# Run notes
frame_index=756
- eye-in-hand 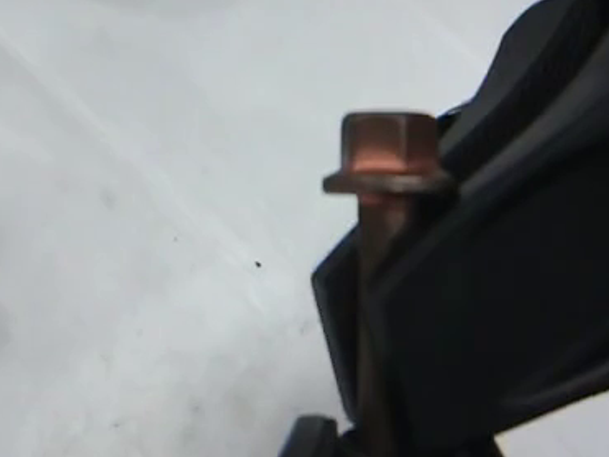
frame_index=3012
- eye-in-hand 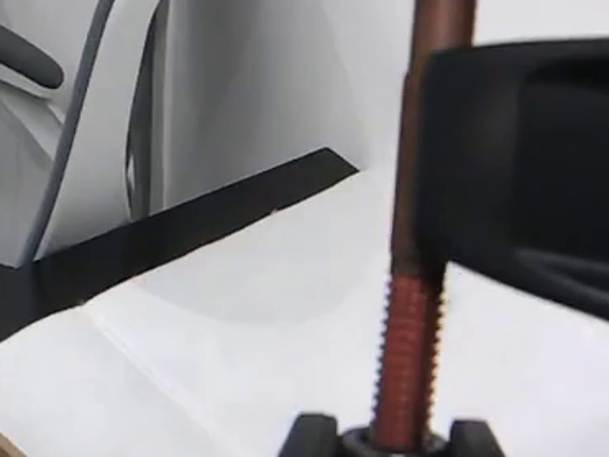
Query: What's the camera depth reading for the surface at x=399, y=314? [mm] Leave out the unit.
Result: 103
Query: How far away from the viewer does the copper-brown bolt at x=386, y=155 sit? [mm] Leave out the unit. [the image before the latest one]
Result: 99
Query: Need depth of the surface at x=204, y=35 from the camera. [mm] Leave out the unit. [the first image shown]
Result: 460
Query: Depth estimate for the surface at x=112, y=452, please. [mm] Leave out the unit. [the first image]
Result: 313
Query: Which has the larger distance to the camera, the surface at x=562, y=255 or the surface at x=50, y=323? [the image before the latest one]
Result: surface at x=50, y=323
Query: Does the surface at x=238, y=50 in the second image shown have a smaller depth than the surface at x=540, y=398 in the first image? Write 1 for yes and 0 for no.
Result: 0
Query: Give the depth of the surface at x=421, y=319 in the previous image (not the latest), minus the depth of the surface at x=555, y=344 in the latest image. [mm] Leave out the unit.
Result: -432
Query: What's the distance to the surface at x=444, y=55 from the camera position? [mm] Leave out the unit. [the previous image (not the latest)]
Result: 519
